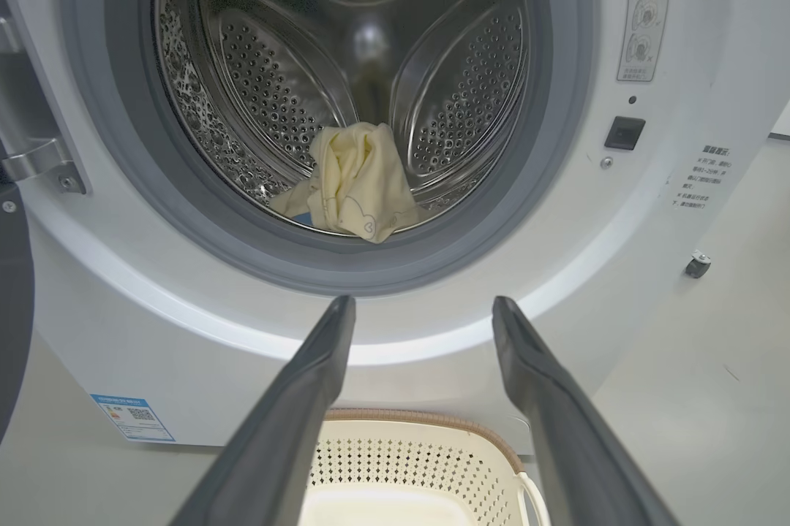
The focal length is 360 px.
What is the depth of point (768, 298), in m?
0.936
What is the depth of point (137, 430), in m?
0.421
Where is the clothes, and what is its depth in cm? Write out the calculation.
Position in the image: (353, 183)
Endpoints: (339, 232), (368, 123)
Size in pixels = sqrt((368 - 339)^2 + (232 - 123)^2) = 113 px
Physical size ≈ 12.1 cm
Distance from the camera = focal length * physical size / size in pixels = 360 * 12.1 / 113 = 38.5 cm
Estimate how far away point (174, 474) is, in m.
0.454
